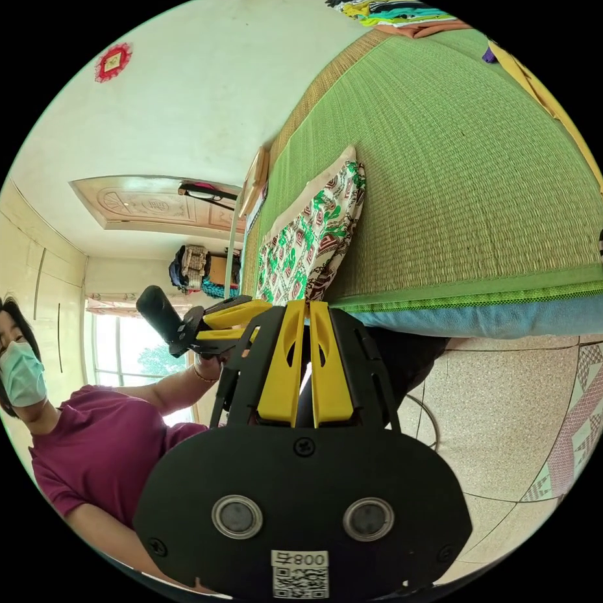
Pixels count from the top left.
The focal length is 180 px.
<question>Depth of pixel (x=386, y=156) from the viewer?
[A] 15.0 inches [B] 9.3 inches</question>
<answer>[B]</answer>
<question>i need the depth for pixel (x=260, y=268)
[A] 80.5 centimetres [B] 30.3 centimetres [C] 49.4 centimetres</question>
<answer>[A]</answer>
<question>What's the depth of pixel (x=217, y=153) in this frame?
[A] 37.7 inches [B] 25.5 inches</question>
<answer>[A]</answer>
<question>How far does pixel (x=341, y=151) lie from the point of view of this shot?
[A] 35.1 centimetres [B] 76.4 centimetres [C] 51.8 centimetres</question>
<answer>[A]</answer>
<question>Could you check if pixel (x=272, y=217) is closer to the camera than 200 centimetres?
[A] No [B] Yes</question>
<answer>[B]</answer>
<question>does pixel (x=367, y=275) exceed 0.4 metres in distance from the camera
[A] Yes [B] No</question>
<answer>[B]</answer>
